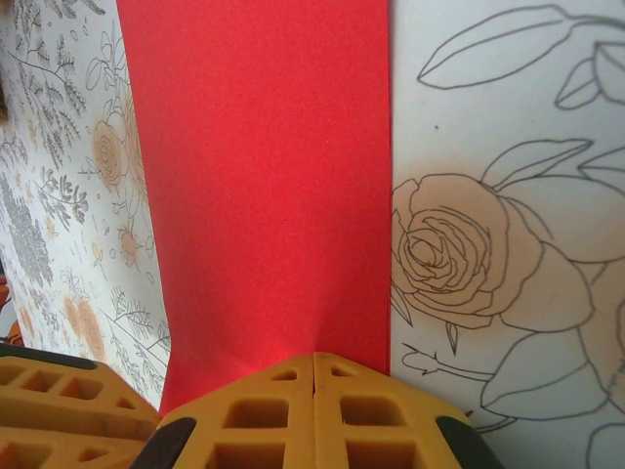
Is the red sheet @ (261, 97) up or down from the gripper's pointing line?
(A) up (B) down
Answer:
A
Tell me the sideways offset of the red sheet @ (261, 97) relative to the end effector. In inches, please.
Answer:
Left: 0.5 in
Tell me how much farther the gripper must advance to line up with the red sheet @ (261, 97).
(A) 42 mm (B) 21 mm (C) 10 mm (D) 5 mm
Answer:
B
